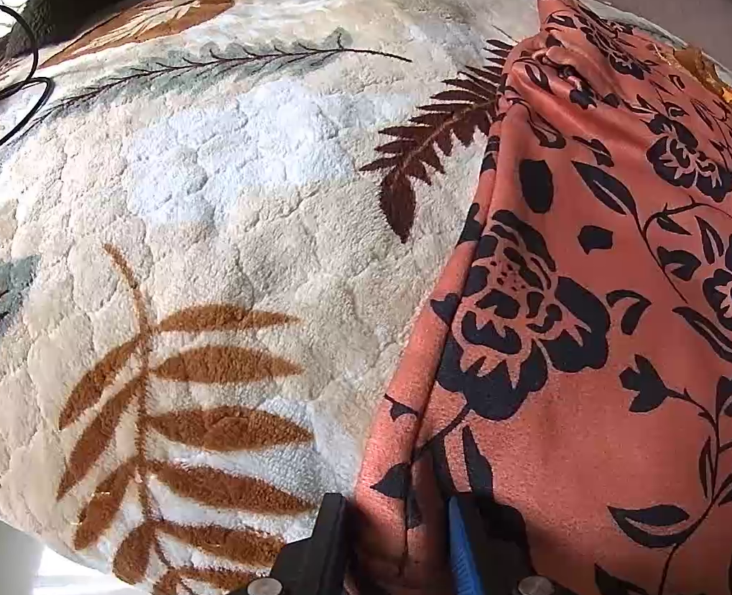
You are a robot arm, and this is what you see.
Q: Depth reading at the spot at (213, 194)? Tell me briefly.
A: 164 millimeters or so.
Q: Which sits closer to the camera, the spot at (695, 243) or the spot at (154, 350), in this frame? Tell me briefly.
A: The nearer one is the spot at (154, 350).
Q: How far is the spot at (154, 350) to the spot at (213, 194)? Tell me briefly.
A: 66 millimeters or so.
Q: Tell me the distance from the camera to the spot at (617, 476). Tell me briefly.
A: The depth is 110 millimeters.
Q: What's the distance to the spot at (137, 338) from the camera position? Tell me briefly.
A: The camera is 134 millimeters from the spot at (137, 338).
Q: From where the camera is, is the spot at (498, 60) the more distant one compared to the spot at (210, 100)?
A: yes
